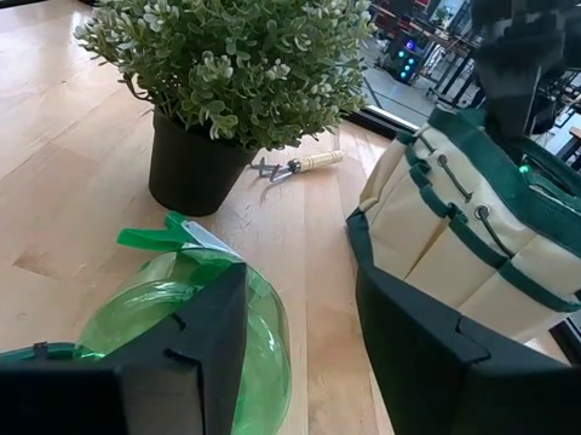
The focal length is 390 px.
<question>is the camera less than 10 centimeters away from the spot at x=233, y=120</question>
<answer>no</answer>
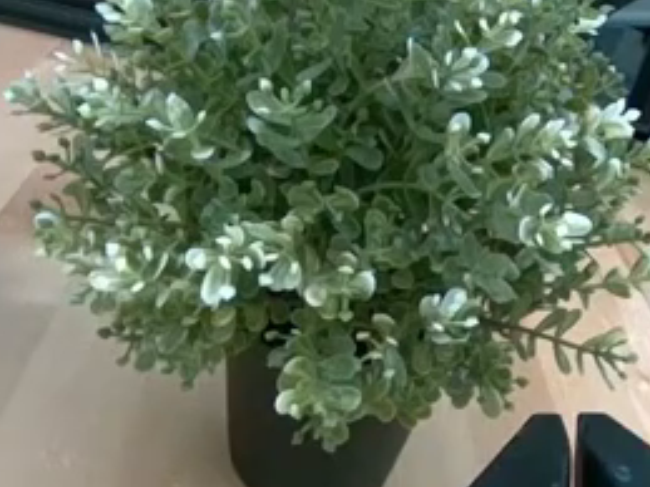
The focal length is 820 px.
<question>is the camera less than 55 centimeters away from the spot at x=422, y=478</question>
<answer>yes</answer>
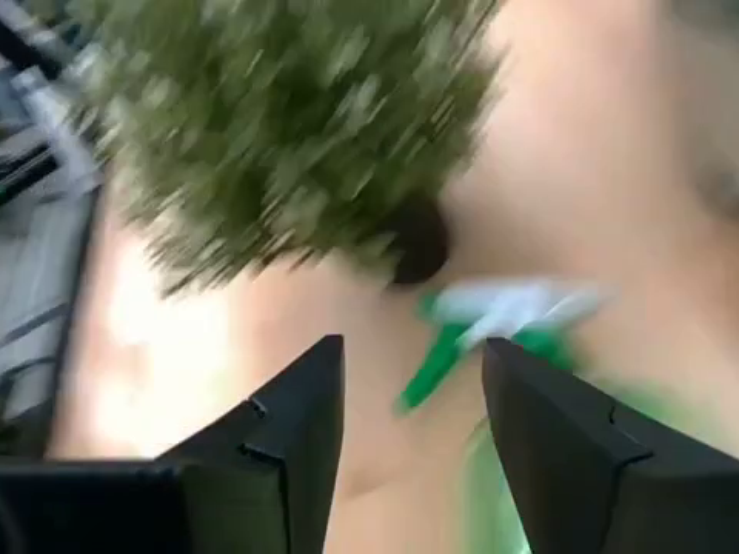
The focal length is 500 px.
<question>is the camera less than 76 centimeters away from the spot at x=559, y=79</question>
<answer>yes</answer>
